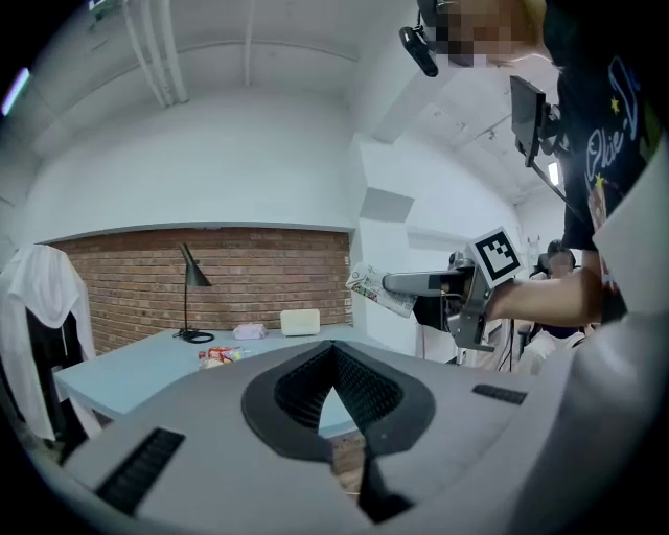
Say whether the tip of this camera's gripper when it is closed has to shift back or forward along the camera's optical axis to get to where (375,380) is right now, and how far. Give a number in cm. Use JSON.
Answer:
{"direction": "back", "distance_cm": 4.6}

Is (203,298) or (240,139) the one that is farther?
(240,139)

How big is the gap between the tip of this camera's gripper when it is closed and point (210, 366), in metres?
0.478

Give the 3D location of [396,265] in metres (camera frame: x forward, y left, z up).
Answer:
(1.037, -0.441, -0.016)

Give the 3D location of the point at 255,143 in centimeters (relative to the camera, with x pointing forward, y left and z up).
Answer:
(91.5, 55.6, 87.3)

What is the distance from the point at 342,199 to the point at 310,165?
1.113 feet

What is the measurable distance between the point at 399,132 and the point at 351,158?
437 mm

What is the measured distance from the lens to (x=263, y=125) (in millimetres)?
952

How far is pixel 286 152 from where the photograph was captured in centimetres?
98.3

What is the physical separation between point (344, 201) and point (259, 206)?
566mm

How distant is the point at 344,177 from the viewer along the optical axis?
3.615 ft

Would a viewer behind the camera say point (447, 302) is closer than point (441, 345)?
Yes

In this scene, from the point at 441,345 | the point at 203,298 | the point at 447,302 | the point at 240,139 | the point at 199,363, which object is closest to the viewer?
the point at 447,302

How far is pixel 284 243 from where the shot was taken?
1.026 meters

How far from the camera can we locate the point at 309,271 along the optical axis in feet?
3.453

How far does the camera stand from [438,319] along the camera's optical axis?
0.219 meters

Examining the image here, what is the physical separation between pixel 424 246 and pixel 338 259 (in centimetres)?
93.4

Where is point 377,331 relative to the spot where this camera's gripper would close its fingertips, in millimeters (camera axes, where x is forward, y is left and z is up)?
(816, -278, -376)

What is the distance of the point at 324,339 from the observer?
0.737m

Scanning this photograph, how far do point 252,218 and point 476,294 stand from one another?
3.282 feet

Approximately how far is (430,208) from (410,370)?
5.616 feet

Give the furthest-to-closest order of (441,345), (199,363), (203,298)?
(441,345)
(203,298)
(199,363)

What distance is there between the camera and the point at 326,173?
105.6 centimetres

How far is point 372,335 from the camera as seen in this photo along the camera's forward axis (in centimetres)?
91.1

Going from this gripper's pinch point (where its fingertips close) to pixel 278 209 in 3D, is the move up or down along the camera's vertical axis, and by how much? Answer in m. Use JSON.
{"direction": "up", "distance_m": 0.386}

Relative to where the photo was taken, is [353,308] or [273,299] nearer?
[273,299]

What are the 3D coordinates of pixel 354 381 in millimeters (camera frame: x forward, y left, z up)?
(76, -13, -67)
